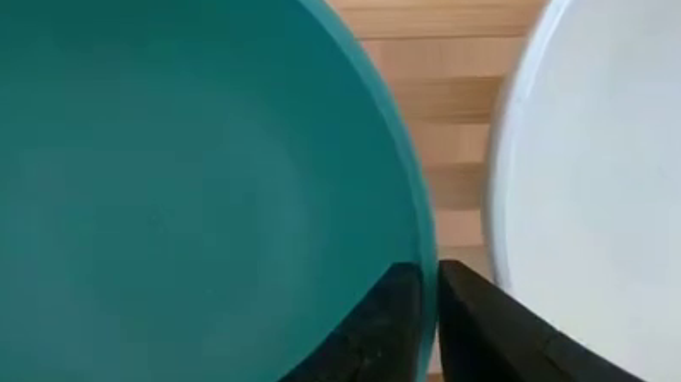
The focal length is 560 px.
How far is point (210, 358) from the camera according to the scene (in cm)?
13.8

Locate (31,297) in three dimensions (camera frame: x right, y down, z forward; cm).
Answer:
(-7.5, 2.6, 13.8)

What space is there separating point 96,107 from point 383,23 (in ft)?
0.277

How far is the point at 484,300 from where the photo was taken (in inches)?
3.29

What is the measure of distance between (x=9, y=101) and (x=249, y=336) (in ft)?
0.256

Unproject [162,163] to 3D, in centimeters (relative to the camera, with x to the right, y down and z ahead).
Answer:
(-4.2, -0.7, 13.4)

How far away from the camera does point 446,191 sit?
6.82 inches

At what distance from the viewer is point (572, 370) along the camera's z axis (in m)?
0.062

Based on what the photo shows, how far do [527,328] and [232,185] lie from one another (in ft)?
0.269

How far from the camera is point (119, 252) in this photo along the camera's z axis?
13.8 centimetres

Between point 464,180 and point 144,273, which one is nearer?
point 144,273

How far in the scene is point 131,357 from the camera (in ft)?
0.456

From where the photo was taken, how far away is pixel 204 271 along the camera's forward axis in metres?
0.138

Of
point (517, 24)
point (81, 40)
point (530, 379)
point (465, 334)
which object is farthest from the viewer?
point (517, 24)

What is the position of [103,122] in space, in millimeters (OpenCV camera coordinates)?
(-55, -16, 132)

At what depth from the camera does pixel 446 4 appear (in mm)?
166

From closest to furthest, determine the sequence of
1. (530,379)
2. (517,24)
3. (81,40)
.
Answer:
1. (530,379)
2. (81,40)
3. (517,24)

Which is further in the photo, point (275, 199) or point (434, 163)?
point (434, 163)

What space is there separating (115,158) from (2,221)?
1.23 inches

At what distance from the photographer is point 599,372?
0.200 ft

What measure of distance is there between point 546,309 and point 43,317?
123 millimetres

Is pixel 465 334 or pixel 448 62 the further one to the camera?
pixel 448 62

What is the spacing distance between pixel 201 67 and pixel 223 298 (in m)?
0.056
